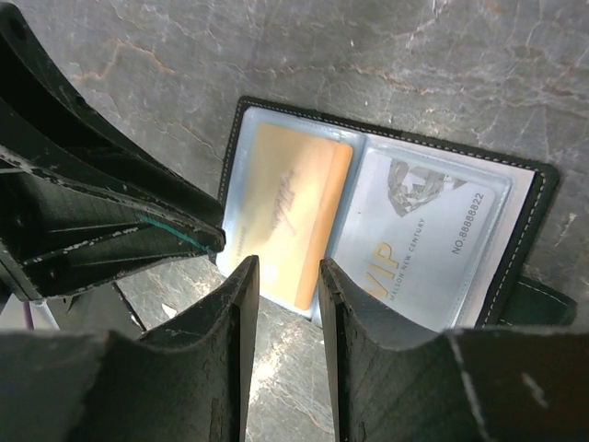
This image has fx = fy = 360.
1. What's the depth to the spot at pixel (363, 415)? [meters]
approx. 0.067 meters
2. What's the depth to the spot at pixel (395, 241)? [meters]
approx. 0.155 meters
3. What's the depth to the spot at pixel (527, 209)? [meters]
approx. 0.128 meters
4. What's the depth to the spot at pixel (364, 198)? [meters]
approx. 0.161 meters
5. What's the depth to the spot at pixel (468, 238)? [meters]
approx. 0.138 meters
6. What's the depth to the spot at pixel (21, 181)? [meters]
approx. 0.128 meters
